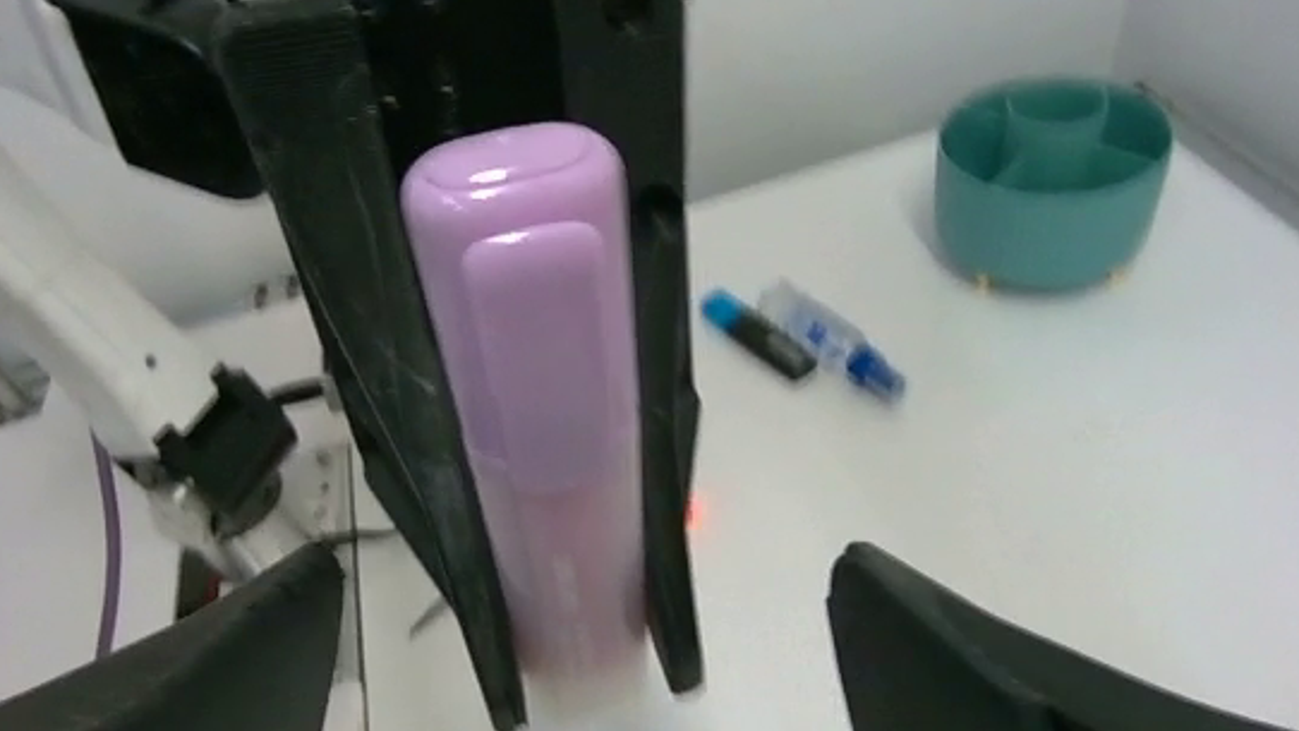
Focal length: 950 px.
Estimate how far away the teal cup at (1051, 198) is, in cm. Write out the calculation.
Real span: about 14.8 cm
Endpoints: (1045, 291), (1060, 80)
Span in the image = sqrt((1060 - 1045)^2 + (291 - 80)^2) = 212 px
Distance = focal length * real span / span in the image = 950 * 14.8 / 212 = 66.3 cm
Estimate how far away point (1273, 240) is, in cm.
65.5
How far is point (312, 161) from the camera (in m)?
0.153
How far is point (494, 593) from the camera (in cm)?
15.6
